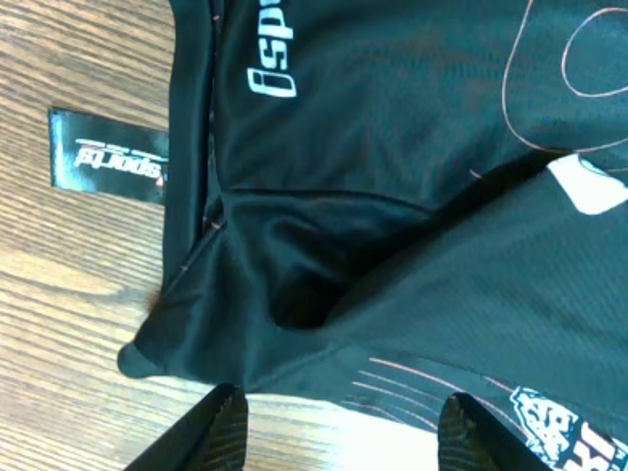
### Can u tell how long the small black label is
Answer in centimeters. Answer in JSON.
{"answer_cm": 4.4}

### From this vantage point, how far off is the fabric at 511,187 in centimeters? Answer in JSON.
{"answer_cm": 16.8}

